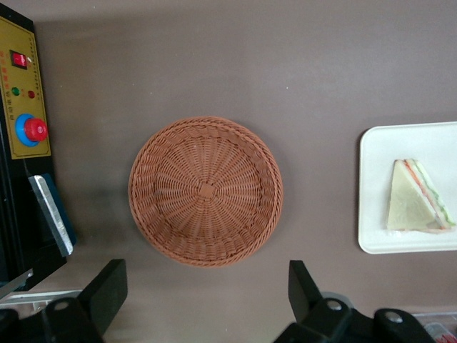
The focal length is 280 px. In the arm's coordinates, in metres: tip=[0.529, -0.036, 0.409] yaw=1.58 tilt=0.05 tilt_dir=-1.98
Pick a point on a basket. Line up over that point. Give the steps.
Basket: pixel (205, 184)
Where the gripper would land: (231, 172)
Offset right in the picture ≈ -0.053 m
Offset up in the picture ≈ -0.023 m
Picture right, in the arm's axes = (cos(yaw), sin(yaw)) = (cos(1.58), sin(1.58)) = (-0.009, 1.000)
Picture up, in the arm's axes = (-sin(yaw), cos(yaw)) = (-1.000, -0.009)
Move = offset right × picture right + offset up × picture up = -0.053 × (-0.009, 1.000) + (-0.023) × (-1.000, -0.009) = (0.023, -0.053) m
New position = tip + move = (0.529, -0.036) + (0.023, -0.053) = (0.552, -0.089) m
Distance to move = √(0.023² + (-0.053)²) = 0.058 m
Already lined up (within 0.02 m)? 0.058 ≥ 0.02, so no
